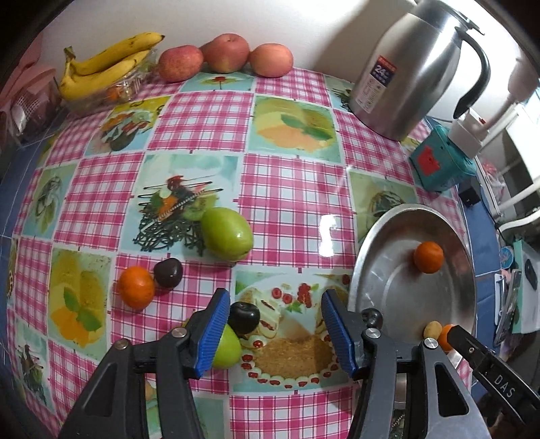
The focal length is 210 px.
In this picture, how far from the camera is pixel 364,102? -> The camera is 25.1 centimeters from pixel 364,102.
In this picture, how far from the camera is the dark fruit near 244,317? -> The camera is 15.4 centimeters from the dark fruit near 244,317.
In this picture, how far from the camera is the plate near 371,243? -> The camera is 17.5 centimeters from the plate near 371,243.
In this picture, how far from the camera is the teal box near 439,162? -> The camera is 21.2 centimeters from the teal box near 439,162.
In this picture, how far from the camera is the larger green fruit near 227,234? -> The camera is 15.7 centimeters from the larger green fruit near 227,234.
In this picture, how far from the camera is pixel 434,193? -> The camera is 26.2 centimeters from pixel 434,193.
